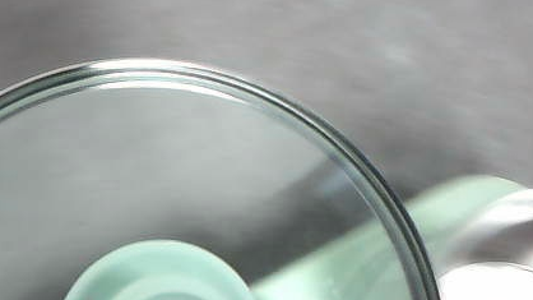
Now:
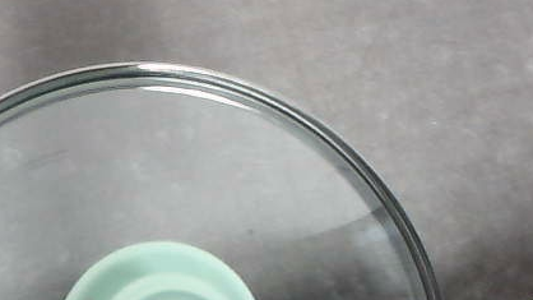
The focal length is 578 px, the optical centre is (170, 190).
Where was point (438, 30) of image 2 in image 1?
out of view
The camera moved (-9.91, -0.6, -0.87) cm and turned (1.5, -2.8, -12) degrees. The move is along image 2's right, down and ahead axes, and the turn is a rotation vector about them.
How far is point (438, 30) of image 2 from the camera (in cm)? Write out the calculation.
Match in image 1: out of view, so can't triangulate
Estimated depth: about 43.4 cm
